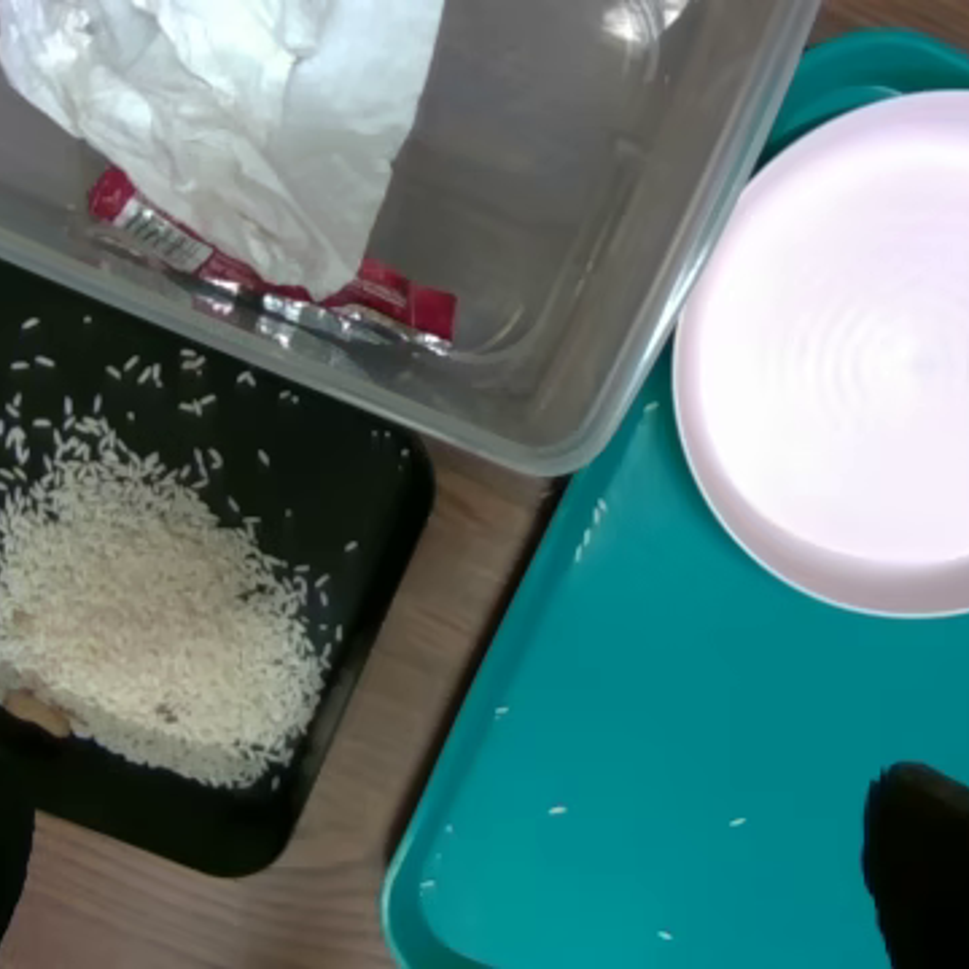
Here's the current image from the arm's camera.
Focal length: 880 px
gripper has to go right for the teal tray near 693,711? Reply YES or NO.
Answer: YES
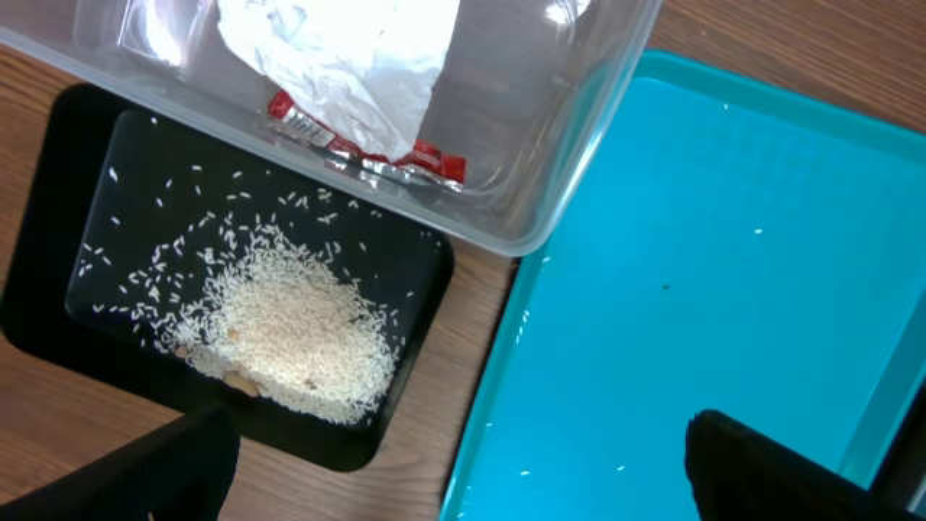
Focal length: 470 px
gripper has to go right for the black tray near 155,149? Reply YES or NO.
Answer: NO
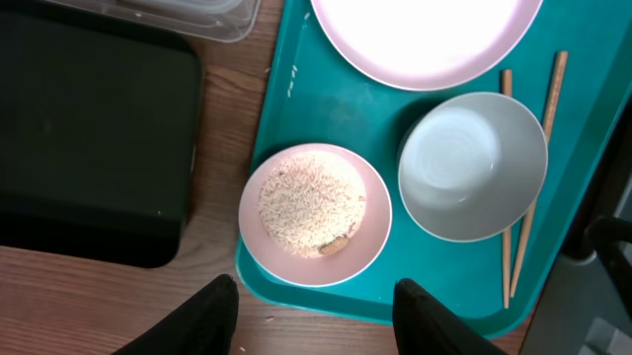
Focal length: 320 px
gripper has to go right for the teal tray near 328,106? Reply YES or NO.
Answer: YES
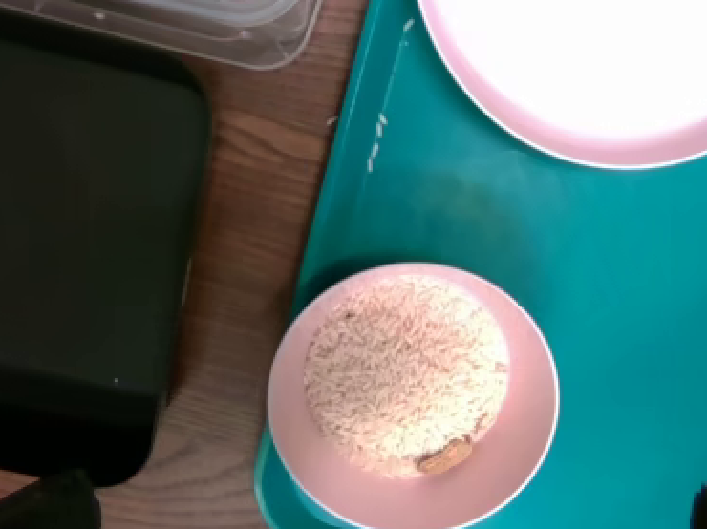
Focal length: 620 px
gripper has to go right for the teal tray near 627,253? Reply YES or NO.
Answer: YES
